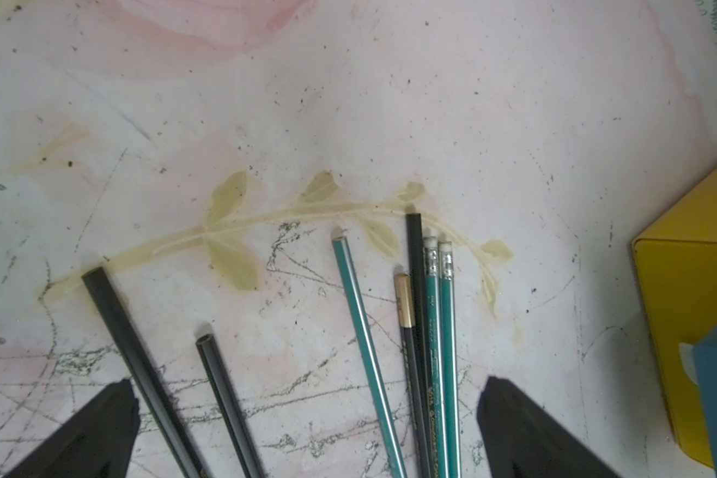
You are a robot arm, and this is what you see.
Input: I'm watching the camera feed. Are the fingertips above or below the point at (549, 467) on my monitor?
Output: Above.
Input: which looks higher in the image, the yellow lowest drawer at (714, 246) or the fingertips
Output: The yellow lowest drawer at (714, 246).
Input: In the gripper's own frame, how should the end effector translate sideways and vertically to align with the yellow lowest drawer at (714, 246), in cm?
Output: Right by 26.8 cm and down by 4.9 cm.
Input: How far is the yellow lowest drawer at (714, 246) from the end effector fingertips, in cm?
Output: Roughly 30.6 cm.
